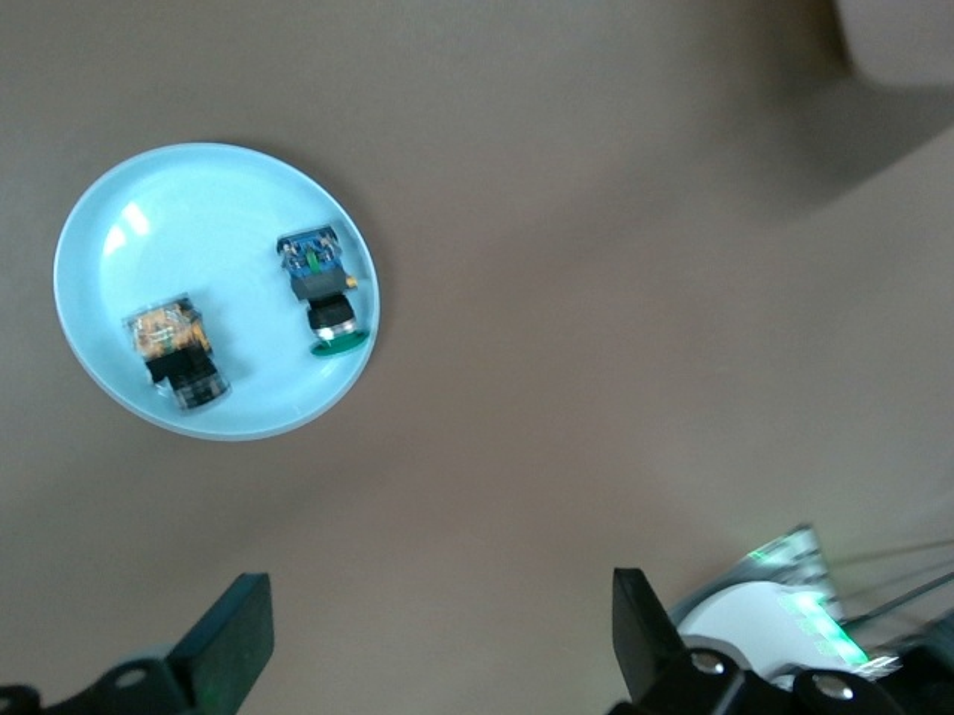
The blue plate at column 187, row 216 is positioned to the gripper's left.
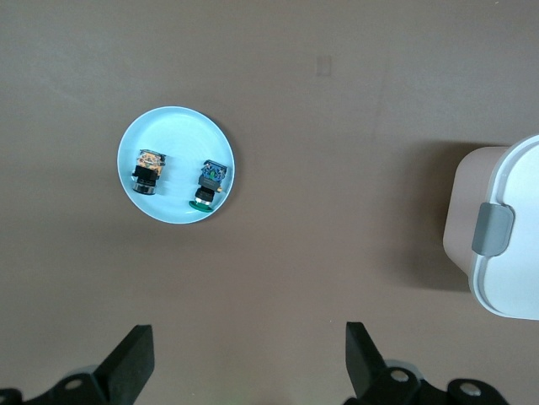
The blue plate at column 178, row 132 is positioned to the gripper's left.
